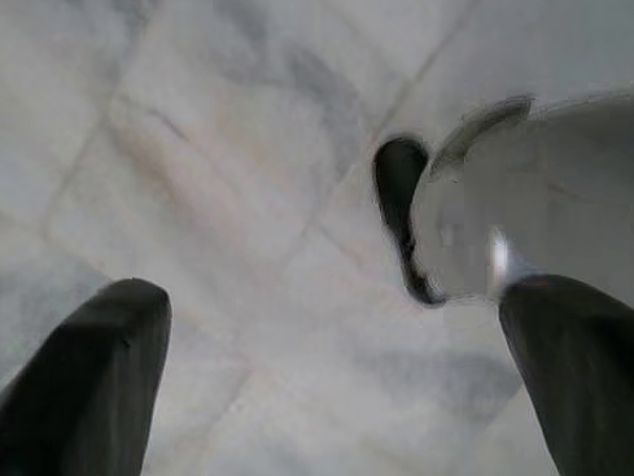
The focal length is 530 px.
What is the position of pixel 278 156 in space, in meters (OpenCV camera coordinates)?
(-0.045, -0.093, 0.610)

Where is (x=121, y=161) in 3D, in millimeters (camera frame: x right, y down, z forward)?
(-231, -90, 622)

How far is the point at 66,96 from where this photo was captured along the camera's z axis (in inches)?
24.15

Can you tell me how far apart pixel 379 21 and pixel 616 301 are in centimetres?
55.4

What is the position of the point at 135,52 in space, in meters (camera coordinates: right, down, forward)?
(-0.205, -0.209, 0.600)

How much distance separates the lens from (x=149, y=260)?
0.64 m

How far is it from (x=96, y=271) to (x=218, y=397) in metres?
0.22

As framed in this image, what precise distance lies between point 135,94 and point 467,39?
372mm

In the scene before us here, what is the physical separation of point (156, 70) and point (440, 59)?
0.32 m

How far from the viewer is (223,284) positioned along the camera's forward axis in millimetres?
640

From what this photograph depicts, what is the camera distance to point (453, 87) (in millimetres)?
586

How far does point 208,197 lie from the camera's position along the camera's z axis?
2.045 feet

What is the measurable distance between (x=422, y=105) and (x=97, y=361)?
56.8 cm

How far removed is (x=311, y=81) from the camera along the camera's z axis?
59.4 centimetres

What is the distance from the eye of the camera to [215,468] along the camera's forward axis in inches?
26.80

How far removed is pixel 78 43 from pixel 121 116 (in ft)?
0.30

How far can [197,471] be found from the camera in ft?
2.24

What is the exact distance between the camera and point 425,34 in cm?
57.9
